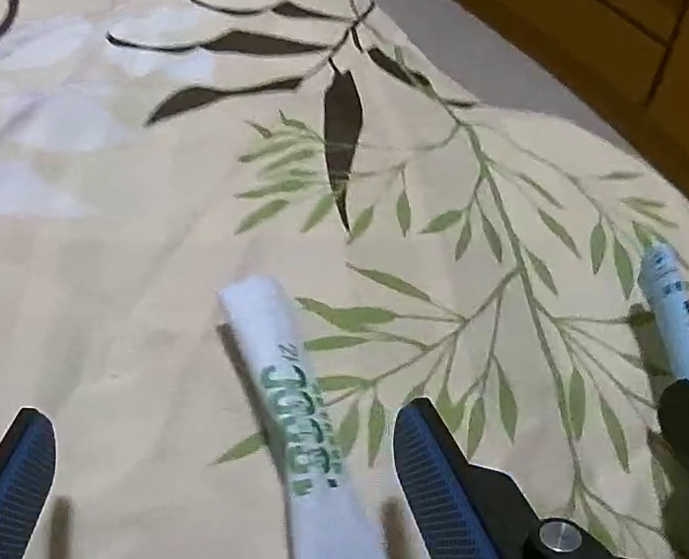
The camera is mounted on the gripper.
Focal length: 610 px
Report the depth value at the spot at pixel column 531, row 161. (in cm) around 24 centimeters
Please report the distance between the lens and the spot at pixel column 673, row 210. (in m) around 0.23 meters
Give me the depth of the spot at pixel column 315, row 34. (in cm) around 32 centimeters
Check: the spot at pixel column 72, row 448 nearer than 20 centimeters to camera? yep
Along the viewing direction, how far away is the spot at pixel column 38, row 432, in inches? around 4 inches
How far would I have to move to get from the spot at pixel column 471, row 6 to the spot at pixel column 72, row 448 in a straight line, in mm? around 1994 millimeters
